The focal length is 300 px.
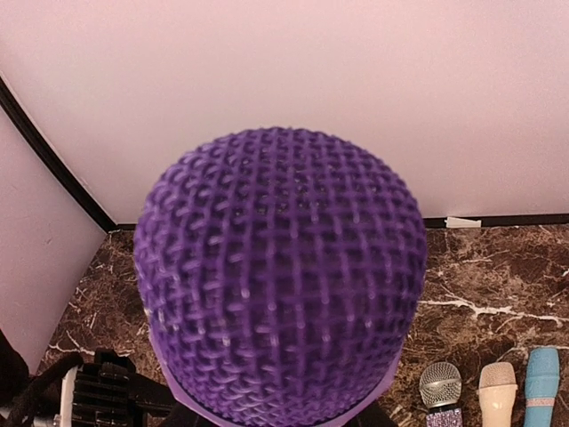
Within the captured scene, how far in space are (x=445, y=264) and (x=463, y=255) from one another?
0.034m

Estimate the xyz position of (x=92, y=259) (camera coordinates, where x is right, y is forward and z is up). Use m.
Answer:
(-0.472, 0.683, -0.116)

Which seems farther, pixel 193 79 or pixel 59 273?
pixel 59 273

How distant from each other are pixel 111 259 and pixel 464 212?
75.1cm

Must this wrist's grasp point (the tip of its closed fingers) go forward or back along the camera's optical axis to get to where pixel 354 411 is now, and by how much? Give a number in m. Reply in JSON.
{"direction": "back", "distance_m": 0.037}

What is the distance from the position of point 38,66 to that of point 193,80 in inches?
14.01

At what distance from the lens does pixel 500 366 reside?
245mm

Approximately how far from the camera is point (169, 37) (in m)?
0.351

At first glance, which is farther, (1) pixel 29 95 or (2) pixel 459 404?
(1) pixel 29 95

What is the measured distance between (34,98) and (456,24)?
762 mm

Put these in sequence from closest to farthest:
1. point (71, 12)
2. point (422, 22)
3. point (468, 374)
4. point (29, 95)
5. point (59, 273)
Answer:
1. point (422, 22)
2. point (468, 374)
3. point (71, 12)
4. point (29, 95)
5. point (59, 273)

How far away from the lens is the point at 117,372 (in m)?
0.108

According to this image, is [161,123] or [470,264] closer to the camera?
[470,264]

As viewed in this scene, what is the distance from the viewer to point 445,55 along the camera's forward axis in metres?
0.284

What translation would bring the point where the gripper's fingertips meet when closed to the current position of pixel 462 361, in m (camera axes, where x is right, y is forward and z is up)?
(0.232, 0.207, -0.132)

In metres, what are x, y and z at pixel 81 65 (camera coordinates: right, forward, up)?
(-0.334, 0.406, 0.255)

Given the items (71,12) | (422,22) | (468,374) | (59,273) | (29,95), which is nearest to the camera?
(422,22)

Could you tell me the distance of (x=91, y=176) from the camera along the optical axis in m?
0.641

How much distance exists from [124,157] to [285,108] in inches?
14.13

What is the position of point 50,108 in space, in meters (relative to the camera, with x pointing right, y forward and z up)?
(-0.481, 0.499, 0.224)

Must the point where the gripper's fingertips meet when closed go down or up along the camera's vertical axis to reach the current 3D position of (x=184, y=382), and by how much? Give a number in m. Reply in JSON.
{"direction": "up", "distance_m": 0.020}

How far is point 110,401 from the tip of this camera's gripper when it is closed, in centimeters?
7.4

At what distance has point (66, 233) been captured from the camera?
661 millimetres

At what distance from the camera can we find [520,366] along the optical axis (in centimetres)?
26.3

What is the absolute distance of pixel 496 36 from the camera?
243 mm

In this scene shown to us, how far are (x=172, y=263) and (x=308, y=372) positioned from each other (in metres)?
0.027

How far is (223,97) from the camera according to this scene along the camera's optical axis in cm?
41.0
